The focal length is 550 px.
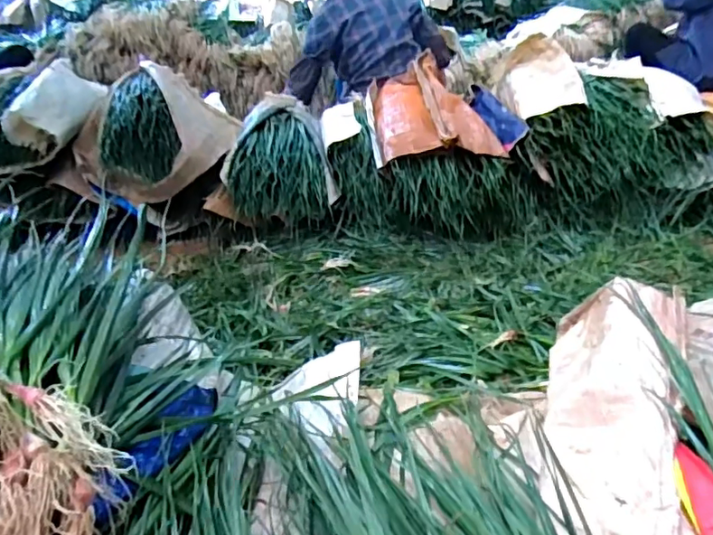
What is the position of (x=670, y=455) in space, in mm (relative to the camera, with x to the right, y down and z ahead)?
(347, 208, 609)

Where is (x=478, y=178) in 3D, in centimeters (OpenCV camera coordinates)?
(35.9, -26.2, 162.0)

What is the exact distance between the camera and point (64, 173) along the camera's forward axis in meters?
1.705

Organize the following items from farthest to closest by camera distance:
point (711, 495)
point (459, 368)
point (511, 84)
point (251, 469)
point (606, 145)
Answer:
point (511, 84), point (606, 145), point (459, 368), point (251, 469), point (711, 495)

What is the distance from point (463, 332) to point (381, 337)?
16.6 cm

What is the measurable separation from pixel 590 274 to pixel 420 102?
75.4 cm

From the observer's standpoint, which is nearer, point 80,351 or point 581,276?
point 80,351

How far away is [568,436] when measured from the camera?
712mm

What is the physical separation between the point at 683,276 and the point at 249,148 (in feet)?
4.229

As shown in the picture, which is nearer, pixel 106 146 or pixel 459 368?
pixel 459 368

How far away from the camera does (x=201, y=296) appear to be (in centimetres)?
144.8

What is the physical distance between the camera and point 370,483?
1.931 ft

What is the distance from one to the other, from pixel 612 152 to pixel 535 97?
29.5cm

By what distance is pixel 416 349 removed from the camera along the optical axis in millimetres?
1109

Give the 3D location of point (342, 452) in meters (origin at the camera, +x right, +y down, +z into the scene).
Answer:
(-0.016, 0.216, 0.642)

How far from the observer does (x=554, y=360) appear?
0.862m

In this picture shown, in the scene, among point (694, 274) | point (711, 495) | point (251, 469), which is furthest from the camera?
point (694, 274)

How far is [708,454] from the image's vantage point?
1.894 feet

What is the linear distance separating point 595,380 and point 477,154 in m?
0.988

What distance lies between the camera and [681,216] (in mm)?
1793

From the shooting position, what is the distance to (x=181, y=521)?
20.80 inches

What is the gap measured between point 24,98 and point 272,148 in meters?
0.785
